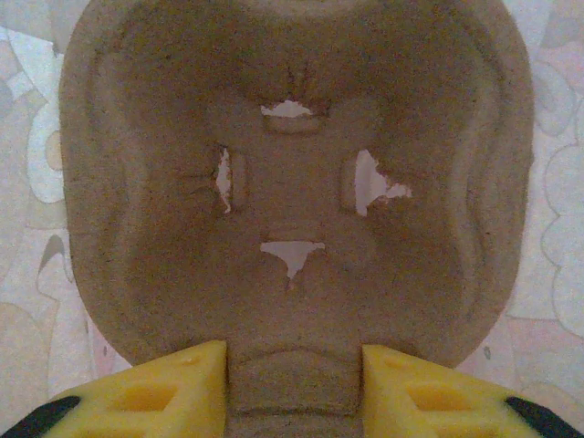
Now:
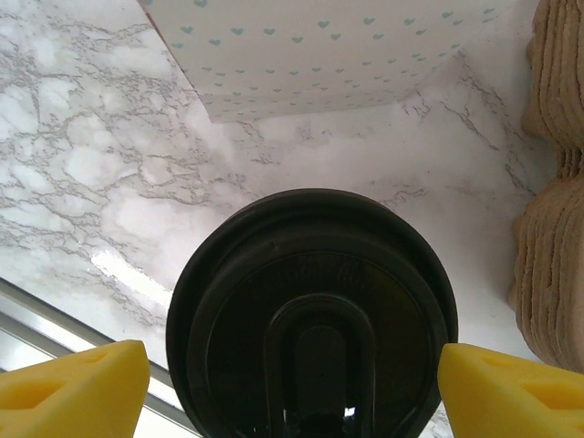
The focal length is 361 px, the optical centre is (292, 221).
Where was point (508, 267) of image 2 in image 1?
out of view
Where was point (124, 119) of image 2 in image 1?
out of view
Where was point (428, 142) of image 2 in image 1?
out of view
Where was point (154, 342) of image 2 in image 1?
out of view
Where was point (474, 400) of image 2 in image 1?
on the gripper
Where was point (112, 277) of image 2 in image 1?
out of view
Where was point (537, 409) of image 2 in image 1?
on the gripper
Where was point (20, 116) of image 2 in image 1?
out of view
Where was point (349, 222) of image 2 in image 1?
out of view
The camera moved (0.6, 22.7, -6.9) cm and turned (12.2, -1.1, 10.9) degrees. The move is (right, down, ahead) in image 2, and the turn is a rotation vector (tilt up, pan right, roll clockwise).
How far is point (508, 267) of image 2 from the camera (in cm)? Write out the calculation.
In image 1: out of view, so can't triangulate
Estimated depth ≈ 22.5 cm
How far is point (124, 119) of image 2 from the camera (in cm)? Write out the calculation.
In image 1: out of view, so can't triangulate
Estimated depth ≈ 21.0 cm
